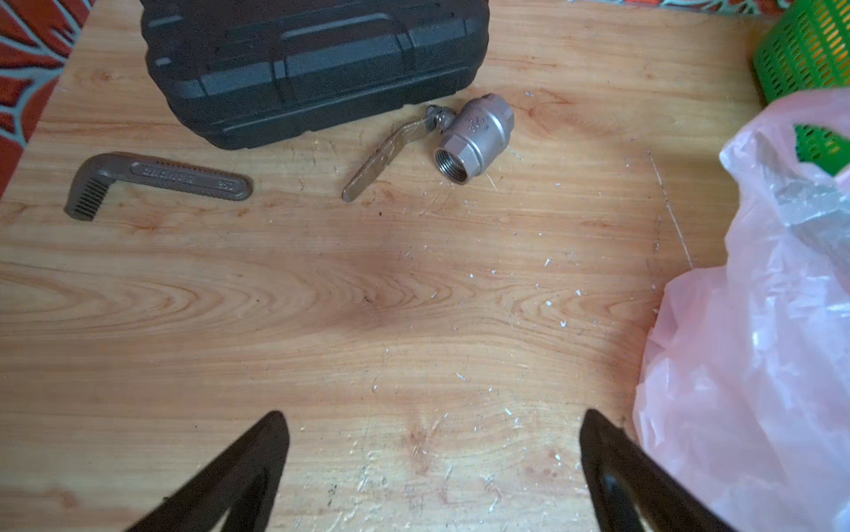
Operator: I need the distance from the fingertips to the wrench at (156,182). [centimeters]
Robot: 27.5 cm
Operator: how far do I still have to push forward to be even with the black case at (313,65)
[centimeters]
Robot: 17.6 cm
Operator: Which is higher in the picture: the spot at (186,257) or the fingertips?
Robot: the spot at (186,257)
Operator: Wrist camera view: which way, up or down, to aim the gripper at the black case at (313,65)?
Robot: up
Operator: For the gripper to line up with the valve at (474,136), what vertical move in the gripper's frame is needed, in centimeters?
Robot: 6.4 cm up
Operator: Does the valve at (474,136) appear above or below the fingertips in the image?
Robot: above
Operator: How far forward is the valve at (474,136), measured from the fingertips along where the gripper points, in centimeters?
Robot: 17.6 cm
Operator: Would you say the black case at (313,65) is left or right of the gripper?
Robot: left
